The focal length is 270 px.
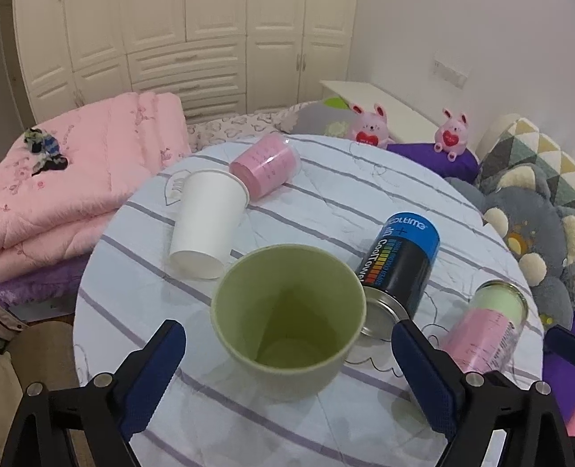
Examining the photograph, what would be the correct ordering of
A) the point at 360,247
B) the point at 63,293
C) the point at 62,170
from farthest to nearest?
1. the point at 63,293
2. the point at 62,170
3. the point at 360,247

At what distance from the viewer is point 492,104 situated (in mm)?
858

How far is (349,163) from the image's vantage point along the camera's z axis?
0.406m

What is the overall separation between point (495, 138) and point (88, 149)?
142.8cm

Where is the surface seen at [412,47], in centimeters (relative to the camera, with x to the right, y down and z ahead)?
(70.5, -106.7, 118.4)

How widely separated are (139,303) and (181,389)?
93 mm

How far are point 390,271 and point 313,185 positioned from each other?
19.1cm

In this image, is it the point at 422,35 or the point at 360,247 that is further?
the point at 422,35

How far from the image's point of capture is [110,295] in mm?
228

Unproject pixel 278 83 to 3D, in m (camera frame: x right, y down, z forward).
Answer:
(-0.063, -1.085, 1.784)

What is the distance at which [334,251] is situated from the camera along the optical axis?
28.6 cm

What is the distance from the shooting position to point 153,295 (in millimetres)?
234

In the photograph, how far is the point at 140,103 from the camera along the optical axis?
106.2 centimetres

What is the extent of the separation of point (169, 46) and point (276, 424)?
1.905 m

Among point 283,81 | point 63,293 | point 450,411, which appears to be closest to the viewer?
point 450,411

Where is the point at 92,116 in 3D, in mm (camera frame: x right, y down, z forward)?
(-850, -525, 904)

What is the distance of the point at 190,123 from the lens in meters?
1.764

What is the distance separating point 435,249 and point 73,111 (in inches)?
60.57

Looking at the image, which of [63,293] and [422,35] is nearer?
[63,293]

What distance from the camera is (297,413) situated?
0.173 m

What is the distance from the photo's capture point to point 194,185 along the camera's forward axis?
0.819 ft

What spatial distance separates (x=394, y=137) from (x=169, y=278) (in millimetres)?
1082

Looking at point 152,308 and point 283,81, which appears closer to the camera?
point 152,308
